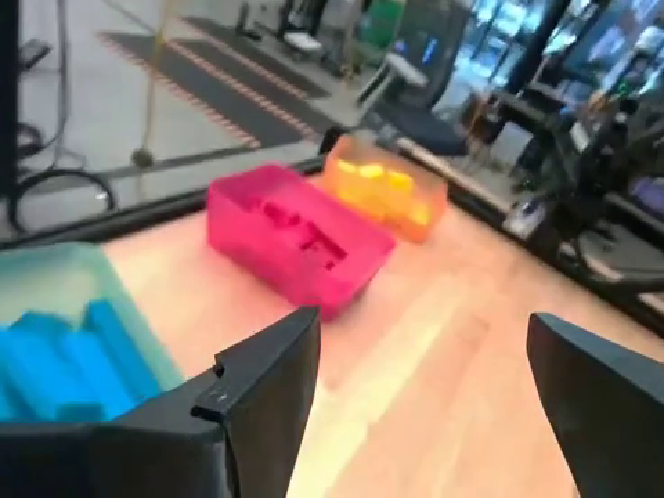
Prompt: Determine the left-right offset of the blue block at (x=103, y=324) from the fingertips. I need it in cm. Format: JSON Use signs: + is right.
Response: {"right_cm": -20.5}

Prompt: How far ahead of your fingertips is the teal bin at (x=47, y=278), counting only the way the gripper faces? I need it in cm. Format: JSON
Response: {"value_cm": 19.6}

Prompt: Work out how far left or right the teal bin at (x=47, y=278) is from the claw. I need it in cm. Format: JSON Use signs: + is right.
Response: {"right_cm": -25.7}

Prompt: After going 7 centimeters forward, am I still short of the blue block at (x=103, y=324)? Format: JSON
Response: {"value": true}

